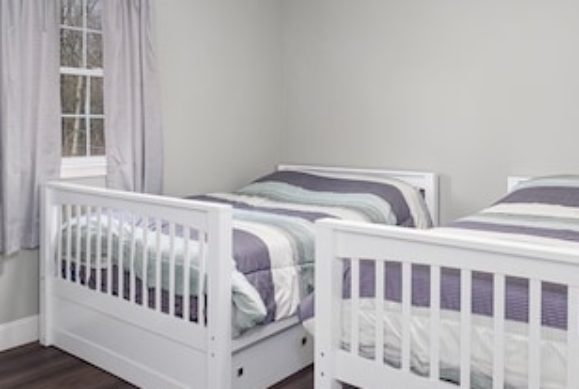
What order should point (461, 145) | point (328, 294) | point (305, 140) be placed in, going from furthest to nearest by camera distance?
point (305, 140) → point (461, 145) → point (328, 294)

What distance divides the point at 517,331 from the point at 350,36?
2.92m

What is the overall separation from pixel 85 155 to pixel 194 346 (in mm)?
1540

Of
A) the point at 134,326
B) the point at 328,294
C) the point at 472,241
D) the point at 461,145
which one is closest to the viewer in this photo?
the point at 472,241

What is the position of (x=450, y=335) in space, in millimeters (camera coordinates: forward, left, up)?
(1544, -451, -387)

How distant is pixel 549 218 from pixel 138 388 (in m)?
1.89

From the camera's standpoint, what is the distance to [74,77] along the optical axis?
10.5 feet

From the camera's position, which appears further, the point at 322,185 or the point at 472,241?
the point at 322,185

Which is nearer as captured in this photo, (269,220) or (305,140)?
(269,220)

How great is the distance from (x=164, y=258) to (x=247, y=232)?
0.36 m

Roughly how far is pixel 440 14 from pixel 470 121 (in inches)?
28.9

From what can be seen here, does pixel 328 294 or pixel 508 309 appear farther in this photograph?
pixel 328 294

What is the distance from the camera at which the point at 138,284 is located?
2.58 metres

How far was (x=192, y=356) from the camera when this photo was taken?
2.27 meters

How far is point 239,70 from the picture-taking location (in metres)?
4.03

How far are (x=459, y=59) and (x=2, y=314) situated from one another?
291 centimetres

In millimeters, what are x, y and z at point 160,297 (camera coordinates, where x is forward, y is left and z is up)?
(2420, 518, -417)

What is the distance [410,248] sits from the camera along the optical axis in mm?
1585

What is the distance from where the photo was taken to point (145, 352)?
98.5 inches

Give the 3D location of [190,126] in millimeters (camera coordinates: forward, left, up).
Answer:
(3740, 635, 459)

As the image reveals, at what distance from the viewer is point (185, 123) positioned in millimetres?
3702

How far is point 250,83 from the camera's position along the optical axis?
13.6ft

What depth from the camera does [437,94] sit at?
3.50 metres
